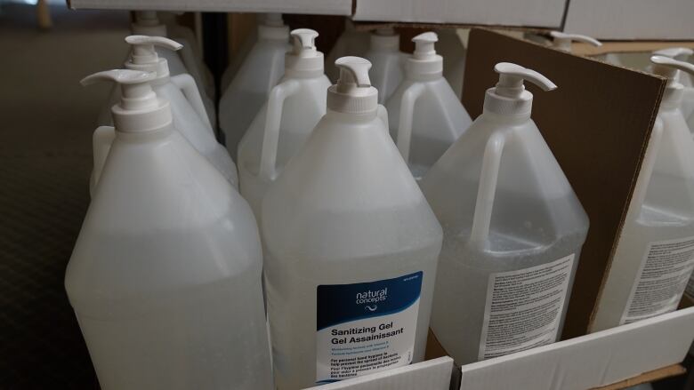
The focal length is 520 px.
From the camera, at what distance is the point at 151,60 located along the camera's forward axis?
0.71 m

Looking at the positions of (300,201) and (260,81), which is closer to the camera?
(300,201)

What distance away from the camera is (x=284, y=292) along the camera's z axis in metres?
0.64

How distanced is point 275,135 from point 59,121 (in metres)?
2.86

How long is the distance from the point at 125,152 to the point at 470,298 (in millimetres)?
470

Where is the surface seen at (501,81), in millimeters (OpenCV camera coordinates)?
(189, -140, 641)

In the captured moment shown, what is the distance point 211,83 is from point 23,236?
1084mm

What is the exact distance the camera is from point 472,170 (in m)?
0.68

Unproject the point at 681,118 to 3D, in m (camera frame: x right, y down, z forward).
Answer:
(0.47, -0.11, 0.73)

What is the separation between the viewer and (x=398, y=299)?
621 millimetres

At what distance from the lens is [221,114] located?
3.42 ft

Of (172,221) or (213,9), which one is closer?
(172,221)

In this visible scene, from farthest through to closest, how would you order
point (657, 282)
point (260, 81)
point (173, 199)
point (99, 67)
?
point (99, 67) > point (260, 81) > point (657, 282) > point (173, 199)

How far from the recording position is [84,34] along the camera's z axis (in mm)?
5301

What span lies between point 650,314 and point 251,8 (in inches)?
30.7

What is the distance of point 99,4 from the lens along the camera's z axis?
71cm

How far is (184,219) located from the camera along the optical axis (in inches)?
21.1

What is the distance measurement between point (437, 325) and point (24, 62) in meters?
4.63

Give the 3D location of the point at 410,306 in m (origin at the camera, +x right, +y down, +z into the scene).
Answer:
(0.08, 0.14, 0.64)

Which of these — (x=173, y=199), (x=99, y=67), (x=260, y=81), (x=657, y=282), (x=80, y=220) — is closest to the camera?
(x=173, y=199)

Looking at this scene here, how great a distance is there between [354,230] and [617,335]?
0.42 metres

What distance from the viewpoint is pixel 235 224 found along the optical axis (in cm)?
58

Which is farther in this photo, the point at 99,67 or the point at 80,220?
the point at 99,67
